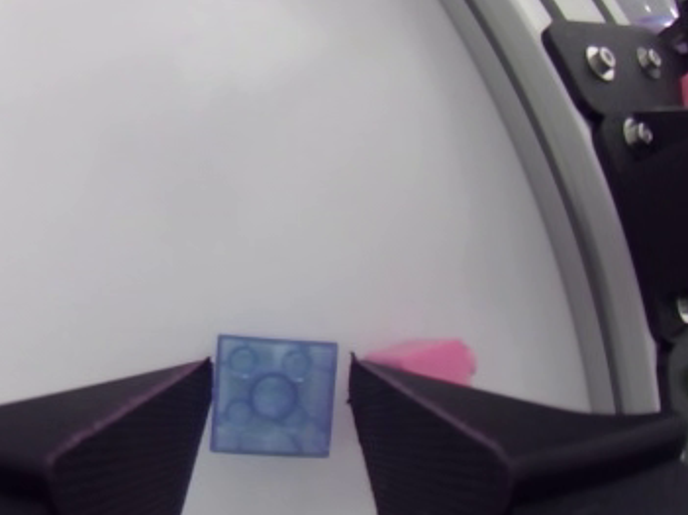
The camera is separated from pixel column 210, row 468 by 122 millimetres.
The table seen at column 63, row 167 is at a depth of 125 millimetres.
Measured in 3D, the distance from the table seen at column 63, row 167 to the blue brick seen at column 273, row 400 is 103 millimetres.
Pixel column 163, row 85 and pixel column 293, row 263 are 78 millimetres apart.
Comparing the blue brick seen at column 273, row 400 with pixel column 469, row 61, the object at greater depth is pixel column 469, row 61.
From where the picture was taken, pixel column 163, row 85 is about 139 millimetres away.
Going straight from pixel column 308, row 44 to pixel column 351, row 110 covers 32 millimetres.
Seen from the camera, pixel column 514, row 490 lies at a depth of 40 millimetres.
